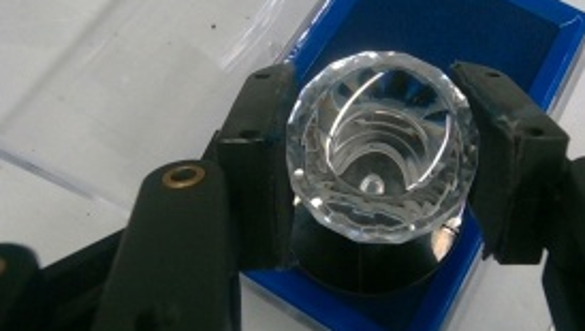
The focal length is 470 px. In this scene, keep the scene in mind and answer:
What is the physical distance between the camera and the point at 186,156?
0.541 feet

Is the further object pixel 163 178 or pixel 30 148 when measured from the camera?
pixel 30 148

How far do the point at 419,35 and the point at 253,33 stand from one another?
62 mm

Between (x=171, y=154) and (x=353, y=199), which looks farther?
(x=171, y=154)

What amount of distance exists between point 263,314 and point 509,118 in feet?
0.329

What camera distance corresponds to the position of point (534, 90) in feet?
0.467

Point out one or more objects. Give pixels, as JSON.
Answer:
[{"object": "faceted clear-crystal handle", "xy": [383, 154]}]

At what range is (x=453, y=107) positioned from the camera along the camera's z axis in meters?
0.092

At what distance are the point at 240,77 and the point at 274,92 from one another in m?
0.077

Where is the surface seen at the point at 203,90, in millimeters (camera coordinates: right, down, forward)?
(-31, -27, 170)

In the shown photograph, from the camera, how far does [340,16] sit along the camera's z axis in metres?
0.154

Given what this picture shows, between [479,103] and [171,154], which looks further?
[171,154]

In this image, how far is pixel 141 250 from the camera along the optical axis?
0.065 metres

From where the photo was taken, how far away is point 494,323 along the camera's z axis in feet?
0.462

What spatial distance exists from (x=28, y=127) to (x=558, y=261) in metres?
0.171

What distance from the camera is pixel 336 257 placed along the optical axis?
0.352ft

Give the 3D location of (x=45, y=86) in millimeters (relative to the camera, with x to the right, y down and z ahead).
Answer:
(-88, -29, 176)

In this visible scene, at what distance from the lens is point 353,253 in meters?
0.107
